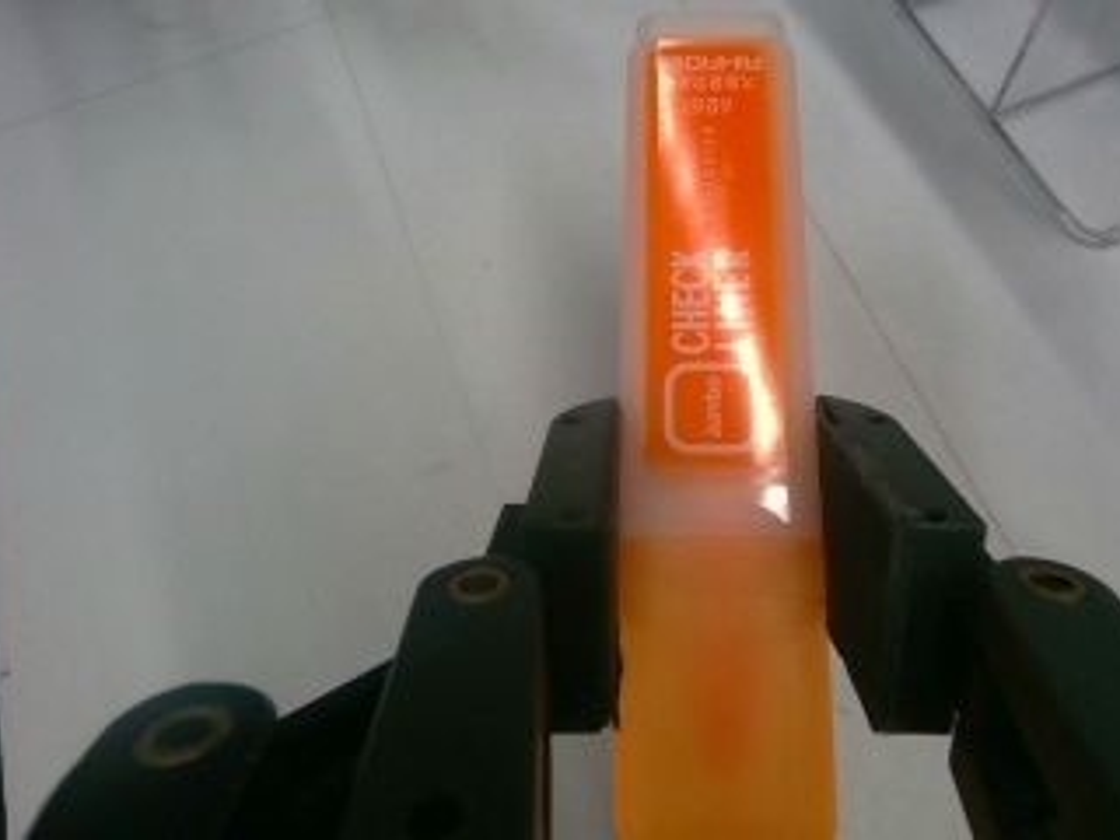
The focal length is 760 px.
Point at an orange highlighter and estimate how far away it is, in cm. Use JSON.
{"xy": [726, 778], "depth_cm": 7.1}
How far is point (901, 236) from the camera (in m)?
0.178
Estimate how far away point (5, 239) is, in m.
0.193
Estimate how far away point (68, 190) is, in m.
0.197
